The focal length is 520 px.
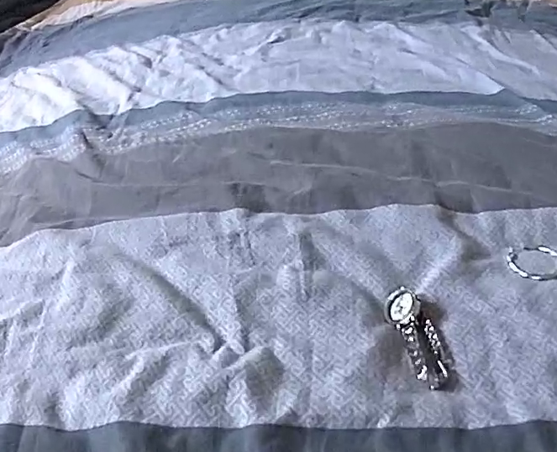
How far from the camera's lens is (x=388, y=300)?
1.003 ft

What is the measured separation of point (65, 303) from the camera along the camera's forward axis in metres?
0.331

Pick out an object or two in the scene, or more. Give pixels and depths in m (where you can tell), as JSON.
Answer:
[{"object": "thin silver ring bracelet", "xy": [535, 264]}, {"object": "watch", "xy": [423, 340], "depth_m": 0.278}, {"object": "bed cover", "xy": [153, 319], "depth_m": 0.311}]

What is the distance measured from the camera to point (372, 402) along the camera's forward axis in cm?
24.7

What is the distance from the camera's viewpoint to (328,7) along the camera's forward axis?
922 mm

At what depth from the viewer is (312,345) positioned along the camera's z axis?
0.283 meters

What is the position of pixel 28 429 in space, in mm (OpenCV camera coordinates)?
(-150, 104, 256)

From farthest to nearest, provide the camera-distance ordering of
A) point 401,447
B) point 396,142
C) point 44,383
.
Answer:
point 396,142
point 44,383
point 401,447

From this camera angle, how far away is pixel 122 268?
1.157ft

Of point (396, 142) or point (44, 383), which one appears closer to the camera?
point (44, 383)

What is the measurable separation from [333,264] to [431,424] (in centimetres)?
13.1

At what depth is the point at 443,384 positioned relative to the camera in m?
0.253

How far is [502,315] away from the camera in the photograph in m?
0.284

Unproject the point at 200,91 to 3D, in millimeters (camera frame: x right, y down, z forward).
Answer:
(-101, -168, 624)

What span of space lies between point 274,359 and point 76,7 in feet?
4.398

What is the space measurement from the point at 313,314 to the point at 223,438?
3.79 inches

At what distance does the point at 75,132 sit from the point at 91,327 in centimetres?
34.3

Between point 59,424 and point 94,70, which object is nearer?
point 59,424
